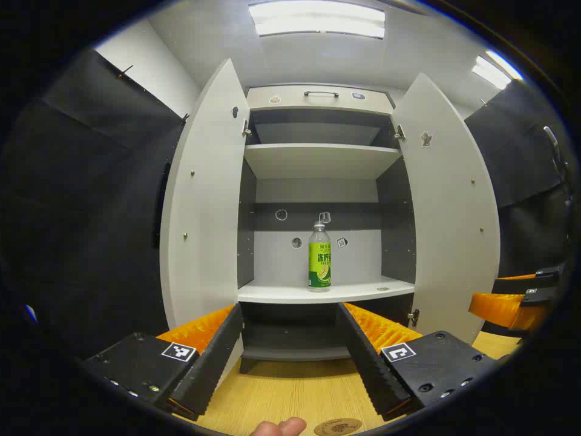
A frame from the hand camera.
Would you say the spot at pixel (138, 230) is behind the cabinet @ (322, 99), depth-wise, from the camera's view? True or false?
true
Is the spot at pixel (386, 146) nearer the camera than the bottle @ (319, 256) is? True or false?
false
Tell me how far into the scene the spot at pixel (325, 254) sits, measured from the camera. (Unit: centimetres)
46.1 centimetres
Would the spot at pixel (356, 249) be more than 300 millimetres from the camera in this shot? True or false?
true
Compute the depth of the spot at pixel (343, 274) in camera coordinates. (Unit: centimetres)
65.7 centimetres
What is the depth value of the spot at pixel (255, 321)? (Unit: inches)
23.9 inches
